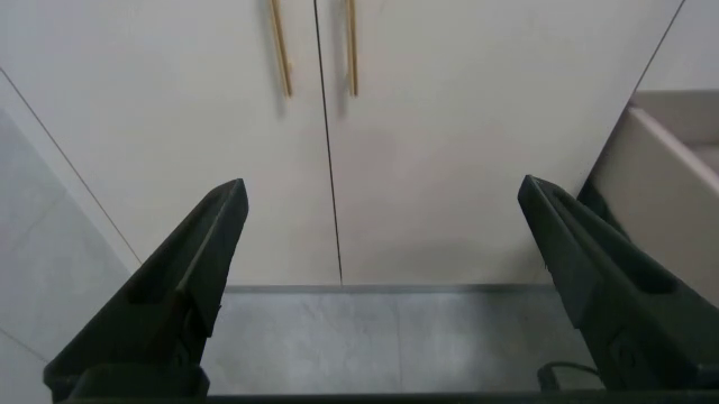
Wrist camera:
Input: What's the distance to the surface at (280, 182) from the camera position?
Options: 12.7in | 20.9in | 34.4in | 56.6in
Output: 20.9in
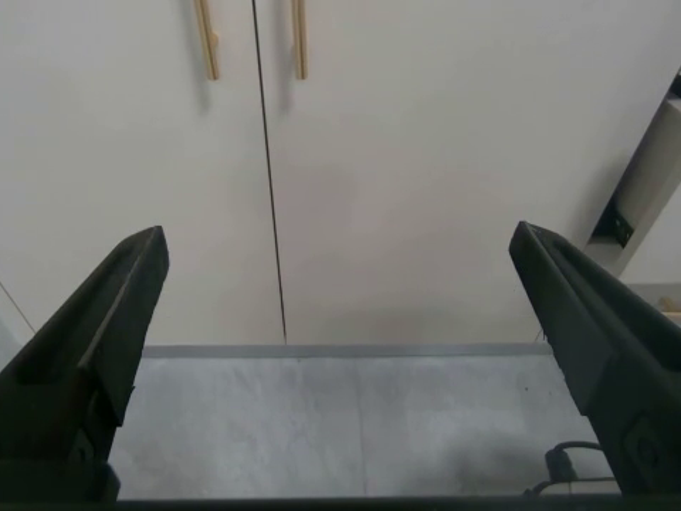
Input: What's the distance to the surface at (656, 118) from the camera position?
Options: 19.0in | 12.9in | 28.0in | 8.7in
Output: 19.0in
